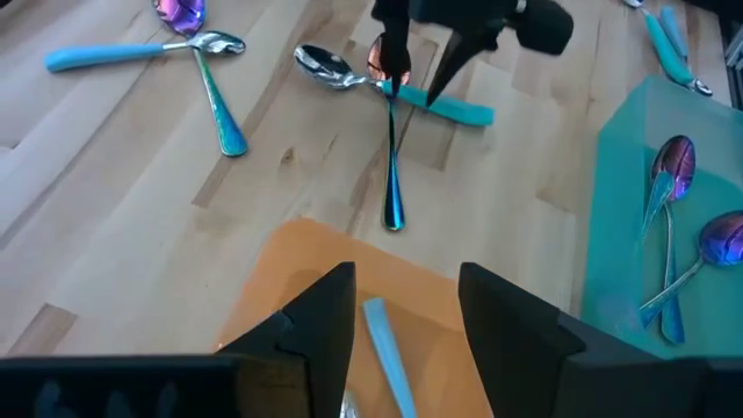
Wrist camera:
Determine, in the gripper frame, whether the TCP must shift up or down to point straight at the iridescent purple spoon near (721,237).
down
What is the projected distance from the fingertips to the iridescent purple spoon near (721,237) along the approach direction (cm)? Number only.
21.4
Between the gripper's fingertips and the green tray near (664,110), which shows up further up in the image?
the green tray near (664,110)
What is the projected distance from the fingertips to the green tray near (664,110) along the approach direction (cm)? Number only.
28.2
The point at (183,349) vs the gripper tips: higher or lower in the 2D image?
lower
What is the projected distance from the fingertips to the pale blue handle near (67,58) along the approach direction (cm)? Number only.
22.8
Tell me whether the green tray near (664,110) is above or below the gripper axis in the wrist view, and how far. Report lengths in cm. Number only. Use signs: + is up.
+2.5
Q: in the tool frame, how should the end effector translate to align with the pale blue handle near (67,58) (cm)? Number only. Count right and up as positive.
[-26.0, +7.0]
